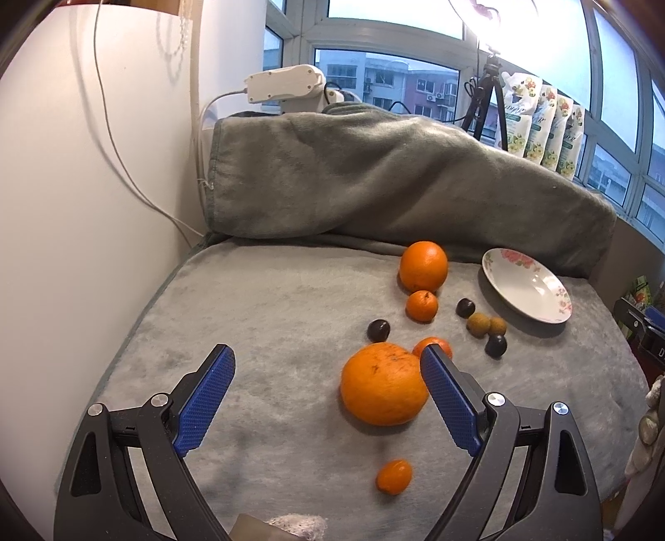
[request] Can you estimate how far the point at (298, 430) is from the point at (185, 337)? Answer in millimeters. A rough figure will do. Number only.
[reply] 152
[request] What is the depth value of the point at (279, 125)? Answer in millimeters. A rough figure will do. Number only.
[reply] 305
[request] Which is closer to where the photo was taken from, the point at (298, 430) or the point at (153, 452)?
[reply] point at (153, 452)
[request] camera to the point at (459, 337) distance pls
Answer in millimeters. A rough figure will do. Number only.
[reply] 259
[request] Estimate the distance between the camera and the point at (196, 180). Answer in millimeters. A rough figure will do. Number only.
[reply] 358
